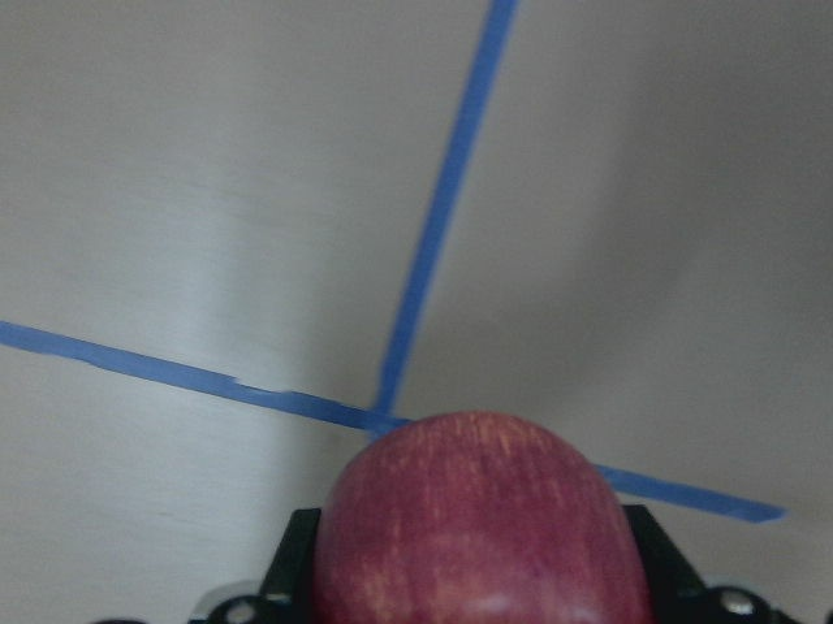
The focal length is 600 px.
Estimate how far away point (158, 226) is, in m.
0.24
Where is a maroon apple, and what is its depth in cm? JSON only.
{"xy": [470, 519], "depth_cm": 11.6}
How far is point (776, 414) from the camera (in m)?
0.26
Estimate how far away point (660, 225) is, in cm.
24.3
